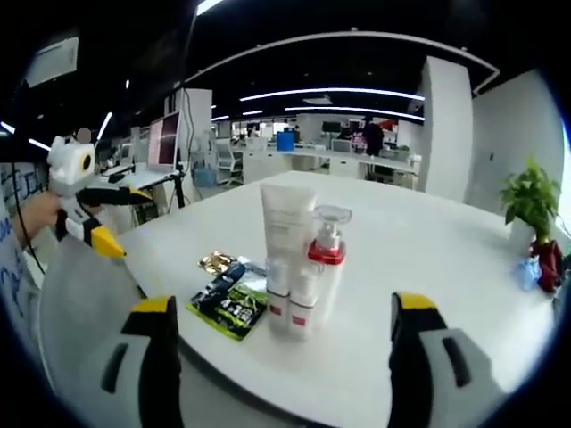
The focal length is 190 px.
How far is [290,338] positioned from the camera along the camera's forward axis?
207 mm

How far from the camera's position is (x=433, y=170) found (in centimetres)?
190.5

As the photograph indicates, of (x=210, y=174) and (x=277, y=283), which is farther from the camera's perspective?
(x=210, y=174)

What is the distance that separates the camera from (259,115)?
4888 mm

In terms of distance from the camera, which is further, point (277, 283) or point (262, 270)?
point (262, 270)

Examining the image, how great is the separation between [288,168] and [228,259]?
2801 millimetres

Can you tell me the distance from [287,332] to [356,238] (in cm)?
31.3

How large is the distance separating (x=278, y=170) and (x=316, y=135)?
2.749 metres

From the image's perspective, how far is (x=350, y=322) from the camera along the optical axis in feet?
0.735

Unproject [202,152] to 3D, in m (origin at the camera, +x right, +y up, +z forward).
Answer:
(-1.687, 1.259, 3.508)

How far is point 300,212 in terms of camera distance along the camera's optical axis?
18.4 cm

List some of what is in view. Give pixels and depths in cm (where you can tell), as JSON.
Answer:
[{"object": "tall white tube", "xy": [287, 218], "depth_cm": 18.9}, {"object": "red collar", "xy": [327, 259], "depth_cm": 17.5}, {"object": "potted plant", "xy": [525, 201]}]

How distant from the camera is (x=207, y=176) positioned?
3.306 meters

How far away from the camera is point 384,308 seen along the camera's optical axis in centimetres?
23.9

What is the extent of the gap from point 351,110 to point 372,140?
69.48 inches

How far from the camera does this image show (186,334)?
0.638 feet

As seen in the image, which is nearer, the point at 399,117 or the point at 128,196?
the point at 128,196

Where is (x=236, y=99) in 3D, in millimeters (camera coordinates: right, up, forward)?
(-1375, 3327, 4625)
